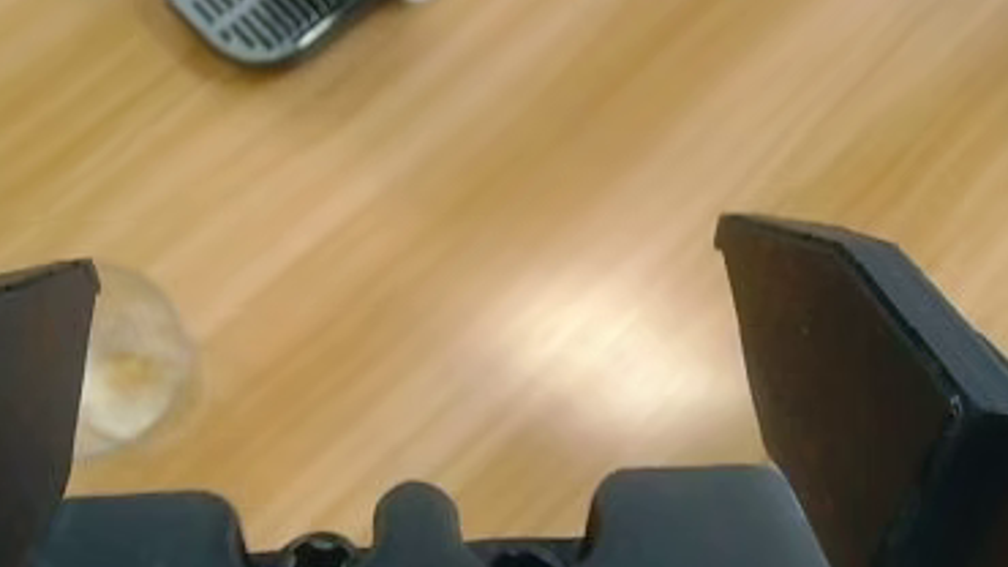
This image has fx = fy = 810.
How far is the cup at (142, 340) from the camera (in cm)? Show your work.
Physical size: about 7.4 cm
Endpoints: (131, 443), (150, 281)
Apparent size = sqrt((150 - 131)^2 + (443 - 281)^2) = 163 px
Distance = focal length * physical size / apparent size = 810 * 7.4 / 163 = 36.8 cm
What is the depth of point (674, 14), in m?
0.42
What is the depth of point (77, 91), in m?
0.38
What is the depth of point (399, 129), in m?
0.40
